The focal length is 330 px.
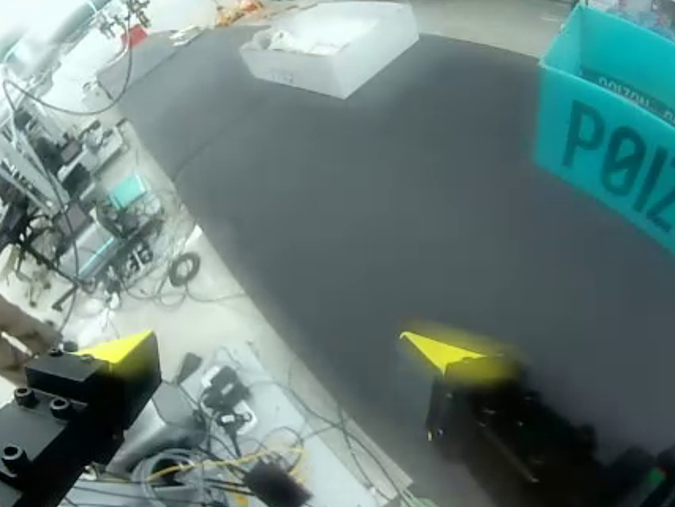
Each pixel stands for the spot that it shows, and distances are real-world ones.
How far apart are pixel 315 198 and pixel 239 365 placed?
832 mm

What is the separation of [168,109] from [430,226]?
37.81 inches

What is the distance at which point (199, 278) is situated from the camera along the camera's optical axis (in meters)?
1.541

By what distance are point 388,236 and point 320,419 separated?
76.0cm

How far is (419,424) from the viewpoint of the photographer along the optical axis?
0.987ft

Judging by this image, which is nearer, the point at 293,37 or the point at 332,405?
the point at 293,37

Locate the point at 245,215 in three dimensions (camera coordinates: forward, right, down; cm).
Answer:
(52.9, -15.0, -6.1)

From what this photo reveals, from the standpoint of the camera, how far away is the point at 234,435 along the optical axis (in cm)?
94.6

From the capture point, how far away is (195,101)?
2.892ft

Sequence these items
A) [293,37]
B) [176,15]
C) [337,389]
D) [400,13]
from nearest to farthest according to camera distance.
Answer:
[337,389], [400,13], [293,37], [176,15]

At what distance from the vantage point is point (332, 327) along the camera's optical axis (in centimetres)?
38.6

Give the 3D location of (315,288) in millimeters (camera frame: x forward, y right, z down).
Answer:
(421, -28, 44)

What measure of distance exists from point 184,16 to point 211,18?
423mm

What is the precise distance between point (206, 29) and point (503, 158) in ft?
6.040

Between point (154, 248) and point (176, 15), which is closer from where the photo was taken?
point (154, 248)

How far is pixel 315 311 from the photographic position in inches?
15.85

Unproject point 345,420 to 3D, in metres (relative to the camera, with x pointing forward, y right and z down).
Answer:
(0.934, 0.041, 0.513)

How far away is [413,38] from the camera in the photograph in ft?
2.153

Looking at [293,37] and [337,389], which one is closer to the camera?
[337,389]

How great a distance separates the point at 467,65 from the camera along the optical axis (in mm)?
565

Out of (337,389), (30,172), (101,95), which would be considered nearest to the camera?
(337,389)

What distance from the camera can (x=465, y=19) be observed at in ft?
7.075

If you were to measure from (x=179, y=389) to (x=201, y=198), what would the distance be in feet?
2.721
